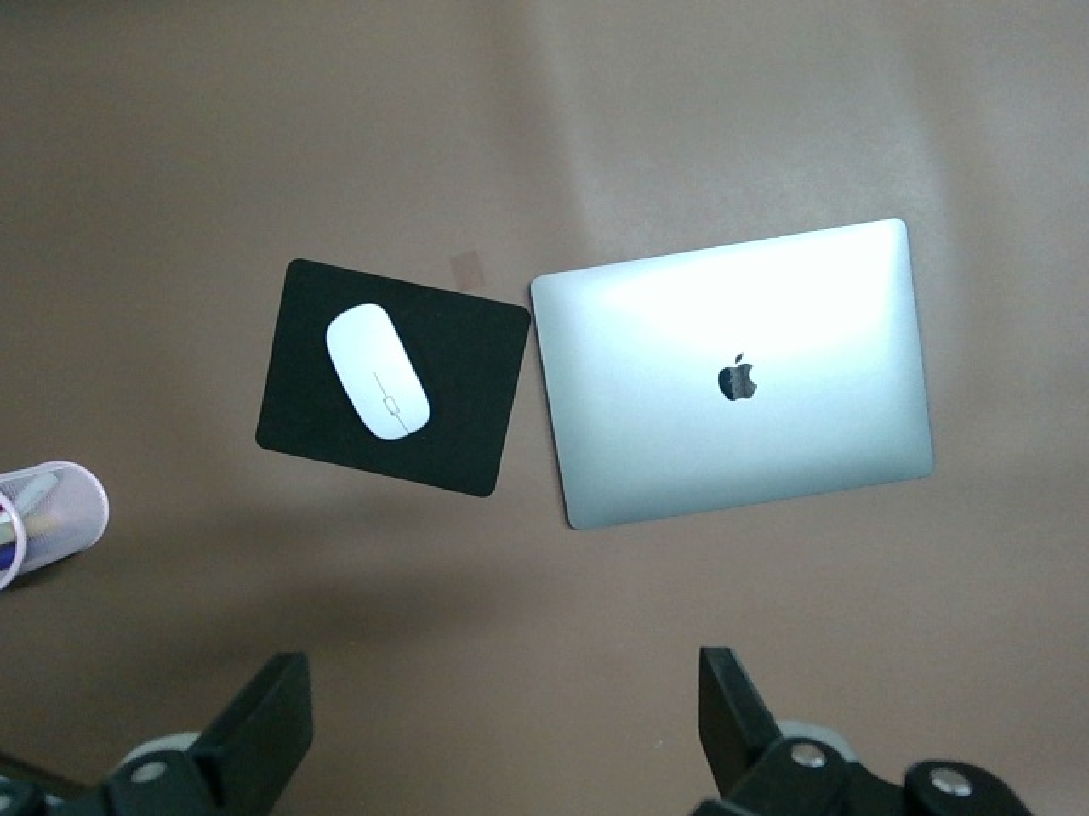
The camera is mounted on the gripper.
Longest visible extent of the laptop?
~11.9 in

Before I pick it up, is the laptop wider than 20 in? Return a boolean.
false

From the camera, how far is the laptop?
~21.0 in

